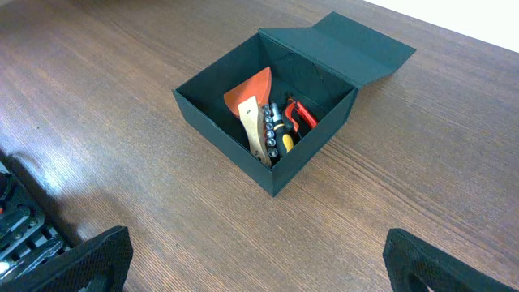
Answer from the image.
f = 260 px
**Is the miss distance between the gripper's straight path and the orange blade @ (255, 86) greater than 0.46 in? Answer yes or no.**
yes

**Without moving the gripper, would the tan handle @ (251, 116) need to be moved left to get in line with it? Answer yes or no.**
no

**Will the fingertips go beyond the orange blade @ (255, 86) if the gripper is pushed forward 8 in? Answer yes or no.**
no

